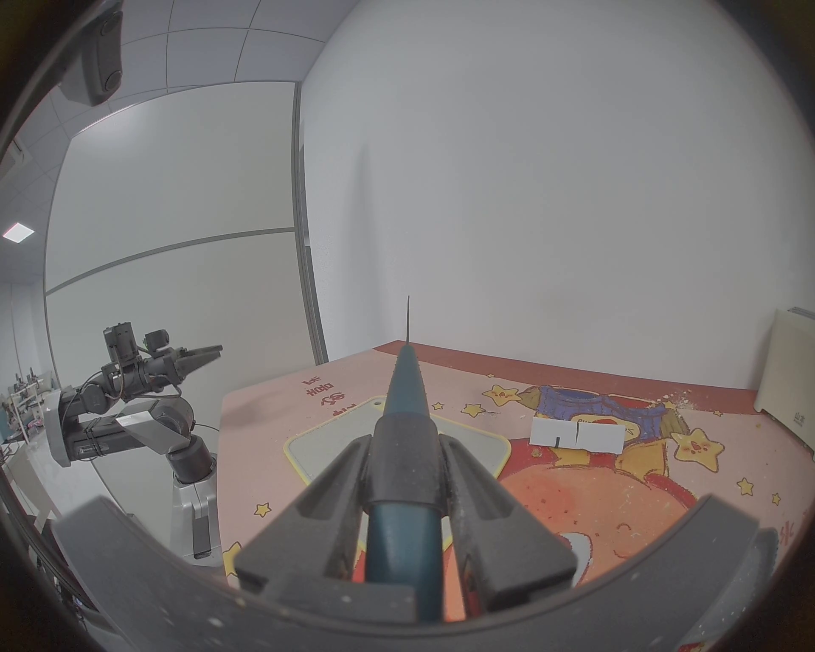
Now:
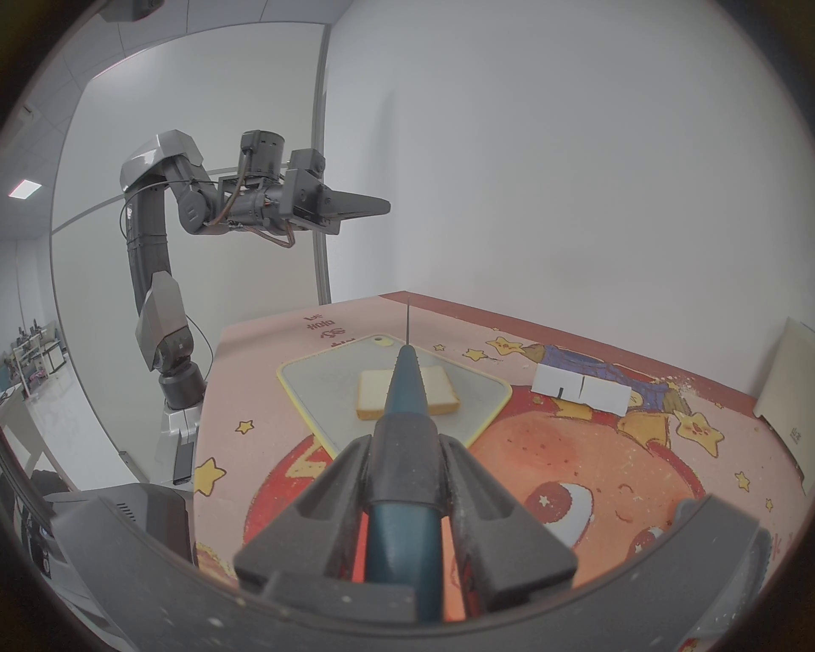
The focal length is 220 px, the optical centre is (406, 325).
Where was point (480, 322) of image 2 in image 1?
[475, 369]
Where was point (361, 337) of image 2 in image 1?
[361, 402]
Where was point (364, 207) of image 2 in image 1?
moved
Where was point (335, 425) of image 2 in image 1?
hidden
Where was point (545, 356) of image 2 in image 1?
[541, 400]
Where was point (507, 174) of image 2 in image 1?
[483, 221]
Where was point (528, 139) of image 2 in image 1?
[500, 184]
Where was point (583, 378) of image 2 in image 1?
[579, 423]
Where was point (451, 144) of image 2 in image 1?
[427, 195]
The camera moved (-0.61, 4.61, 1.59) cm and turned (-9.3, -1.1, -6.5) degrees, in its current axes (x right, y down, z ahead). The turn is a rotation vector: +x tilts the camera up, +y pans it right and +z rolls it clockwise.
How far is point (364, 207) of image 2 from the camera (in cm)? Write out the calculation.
Same point in image 1: it moved, so can't triangulate
Depth by eye ≈ 25.2 cm
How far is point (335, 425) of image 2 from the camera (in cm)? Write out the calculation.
Same point in image 1: hidden, so can't triangulate
Depth by eye ≈ 19.2 cm
